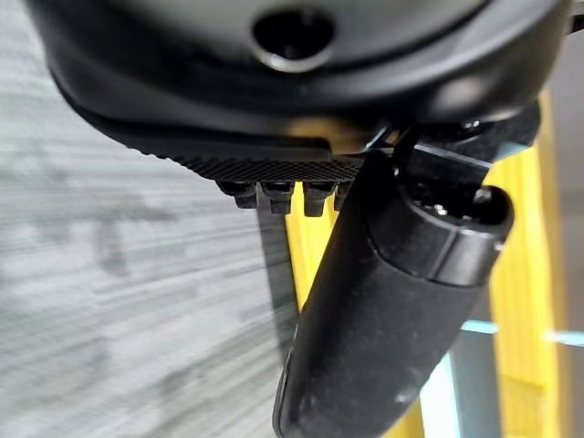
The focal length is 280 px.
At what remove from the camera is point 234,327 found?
0.72m

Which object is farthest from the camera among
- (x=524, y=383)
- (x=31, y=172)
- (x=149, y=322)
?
(x=149, y=322)

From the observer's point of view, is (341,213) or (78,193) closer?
(341,213)

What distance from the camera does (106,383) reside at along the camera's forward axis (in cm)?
52.5

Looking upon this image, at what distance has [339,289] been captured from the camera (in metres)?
0.07

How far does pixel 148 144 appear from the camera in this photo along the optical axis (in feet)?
0.20

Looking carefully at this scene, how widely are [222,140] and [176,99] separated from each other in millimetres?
12

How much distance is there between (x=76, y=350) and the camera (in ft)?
1.63

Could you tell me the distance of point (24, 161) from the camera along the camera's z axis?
0.46 meters

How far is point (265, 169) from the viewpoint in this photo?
91mm

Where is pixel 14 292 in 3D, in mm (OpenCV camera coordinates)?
(-475, 98, 442)

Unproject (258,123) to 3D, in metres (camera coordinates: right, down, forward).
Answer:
(-0.010, -0.022, 0.056)

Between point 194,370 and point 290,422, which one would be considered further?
point 194,370

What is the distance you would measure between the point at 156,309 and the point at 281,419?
593 mm

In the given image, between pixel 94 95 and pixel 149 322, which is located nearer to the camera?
pixel 94 95

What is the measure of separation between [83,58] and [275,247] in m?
0.77

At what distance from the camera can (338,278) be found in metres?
0.07

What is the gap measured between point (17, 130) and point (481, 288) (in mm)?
671

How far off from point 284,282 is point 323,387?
0.76 m

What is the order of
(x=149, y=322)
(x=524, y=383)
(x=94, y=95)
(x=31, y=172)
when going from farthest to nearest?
1. (x=149, y=322)
2. (x=31, y=172)
3. (x=524, y=383)
4. (x=94, y=95)

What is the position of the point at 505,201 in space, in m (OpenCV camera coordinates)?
(0.045, -0.007, 0.063)

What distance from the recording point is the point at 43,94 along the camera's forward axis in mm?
473

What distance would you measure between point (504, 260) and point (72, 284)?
0.70 meters
